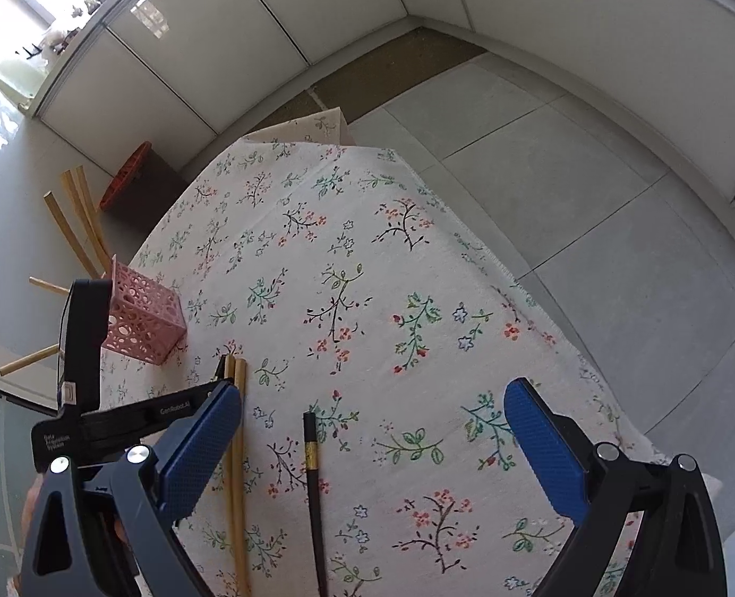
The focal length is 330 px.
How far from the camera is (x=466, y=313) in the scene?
0.196 metres

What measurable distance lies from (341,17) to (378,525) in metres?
1.226

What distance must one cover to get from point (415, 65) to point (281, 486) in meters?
1.032

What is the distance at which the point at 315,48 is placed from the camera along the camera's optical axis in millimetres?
848

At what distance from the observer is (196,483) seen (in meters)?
0.073

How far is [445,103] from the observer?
0.661 m

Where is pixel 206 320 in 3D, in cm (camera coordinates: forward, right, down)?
(31.1, -16.7, 2.3)

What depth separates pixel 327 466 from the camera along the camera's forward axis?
0.198 meters

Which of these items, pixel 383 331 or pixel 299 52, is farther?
pixel 299 52

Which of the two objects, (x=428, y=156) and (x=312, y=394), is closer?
(x=312, y=394)

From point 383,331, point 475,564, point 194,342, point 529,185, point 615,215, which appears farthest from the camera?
point 529,185

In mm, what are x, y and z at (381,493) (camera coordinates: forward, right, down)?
(176, 8, 121)

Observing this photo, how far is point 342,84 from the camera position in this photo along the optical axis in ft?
2.945

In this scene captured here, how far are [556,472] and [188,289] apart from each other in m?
0.391

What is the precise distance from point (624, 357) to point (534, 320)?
0.281 meters

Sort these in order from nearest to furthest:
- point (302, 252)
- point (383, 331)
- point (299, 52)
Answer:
1. point (383, 331)
2. point (302, 252)
3. point (299, 52)

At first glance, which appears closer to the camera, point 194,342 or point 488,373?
point 488,373

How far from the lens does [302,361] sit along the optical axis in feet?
0.781

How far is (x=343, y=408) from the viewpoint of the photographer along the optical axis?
0.210 m

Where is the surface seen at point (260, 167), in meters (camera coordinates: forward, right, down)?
(0.374, -0.136, -0.165)

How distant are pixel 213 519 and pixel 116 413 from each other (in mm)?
165

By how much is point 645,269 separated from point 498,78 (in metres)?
0.577

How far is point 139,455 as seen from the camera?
6.2cm
